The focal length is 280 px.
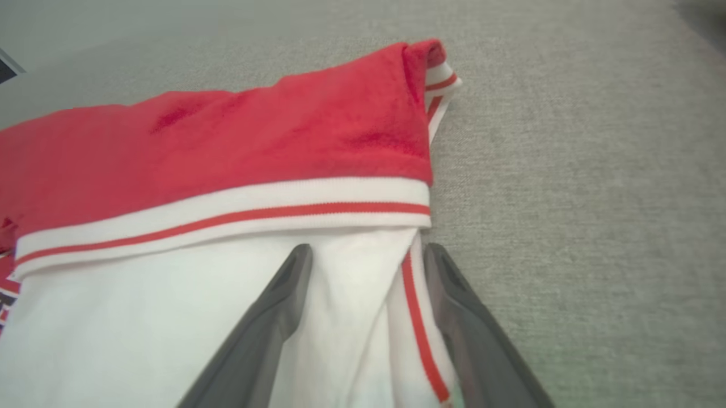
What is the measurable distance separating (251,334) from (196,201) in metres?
0.064

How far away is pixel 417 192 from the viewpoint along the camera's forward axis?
0.099 metres

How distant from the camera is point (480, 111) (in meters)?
0.123

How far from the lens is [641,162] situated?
3.85 inches

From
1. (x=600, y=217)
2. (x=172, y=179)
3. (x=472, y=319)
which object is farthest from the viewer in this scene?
(x=172, y=179)

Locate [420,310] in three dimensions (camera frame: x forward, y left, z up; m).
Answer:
(0.086, -0.018, -0.026)

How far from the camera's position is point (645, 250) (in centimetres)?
8.3

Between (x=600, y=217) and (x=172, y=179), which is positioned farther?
(x=172, y=179)

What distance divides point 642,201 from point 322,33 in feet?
0.659

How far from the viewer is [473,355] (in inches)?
2.54

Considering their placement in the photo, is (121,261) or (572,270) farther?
(121,261)

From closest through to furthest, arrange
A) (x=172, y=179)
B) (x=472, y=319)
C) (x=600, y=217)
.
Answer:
1. (x=472, y=319)
2. (x=600, y=217)
3. (x=172, y=179)

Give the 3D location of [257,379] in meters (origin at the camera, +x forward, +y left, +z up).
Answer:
(0.062, 0.023, -0.034)

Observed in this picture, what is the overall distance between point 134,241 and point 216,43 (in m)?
0.193

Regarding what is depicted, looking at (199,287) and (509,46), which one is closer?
(199,287)

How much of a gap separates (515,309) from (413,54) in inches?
3.70

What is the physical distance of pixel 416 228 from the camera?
9.7 cm

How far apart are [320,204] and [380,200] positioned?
0.021 meters

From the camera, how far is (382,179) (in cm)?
9.8

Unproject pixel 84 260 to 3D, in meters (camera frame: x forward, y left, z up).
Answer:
(0.107, 0.109, -0.013)

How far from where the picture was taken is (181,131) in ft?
0.406

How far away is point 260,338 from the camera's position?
0.068m

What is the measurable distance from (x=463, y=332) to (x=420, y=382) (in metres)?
0.021
